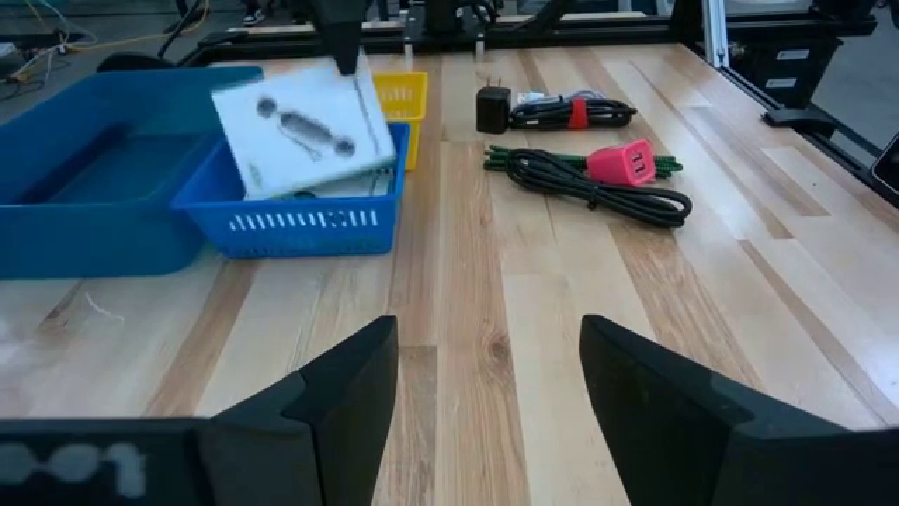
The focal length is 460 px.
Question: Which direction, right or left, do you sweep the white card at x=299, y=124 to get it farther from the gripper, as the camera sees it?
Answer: Left.

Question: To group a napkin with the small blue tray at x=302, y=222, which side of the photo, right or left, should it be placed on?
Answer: Left.

